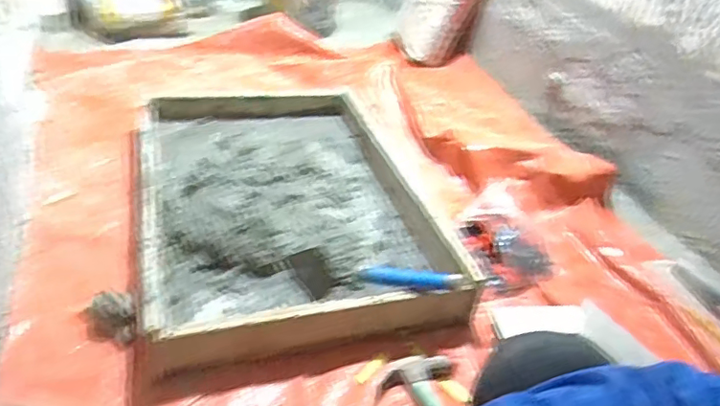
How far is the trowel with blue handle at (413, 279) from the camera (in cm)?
90.2
